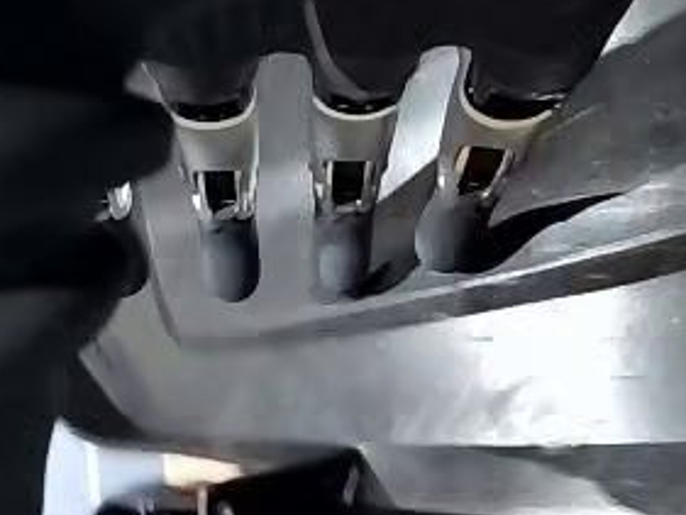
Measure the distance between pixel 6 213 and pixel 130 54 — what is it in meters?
0.016

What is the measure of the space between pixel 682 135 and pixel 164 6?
12.1 centimetres

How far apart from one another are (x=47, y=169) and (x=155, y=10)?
0.015 m

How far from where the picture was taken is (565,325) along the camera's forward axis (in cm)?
16.9

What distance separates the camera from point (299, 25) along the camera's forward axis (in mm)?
86

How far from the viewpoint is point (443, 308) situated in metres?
0.187

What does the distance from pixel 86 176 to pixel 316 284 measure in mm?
149

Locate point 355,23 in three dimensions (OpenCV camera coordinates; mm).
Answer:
(1, -23, 86)

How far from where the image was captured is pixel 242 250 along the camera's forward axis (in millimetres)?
172

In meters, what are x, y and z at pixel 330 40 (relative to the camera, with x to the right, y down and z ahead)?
(-0.002, -0.023, 0.089)

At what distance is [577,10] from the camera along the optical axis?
8.5 cm

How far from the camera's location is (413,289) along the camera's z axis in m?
0.192

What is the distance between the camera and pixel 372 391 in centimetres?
20.3

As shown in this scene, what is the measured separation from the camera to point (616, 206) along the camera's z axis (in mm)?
162

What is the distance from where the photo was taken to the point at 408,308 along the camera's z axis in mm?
193

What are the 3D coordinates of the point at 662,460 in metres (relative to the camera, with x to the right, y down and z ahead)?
(0.065, 0.041, 0.156)
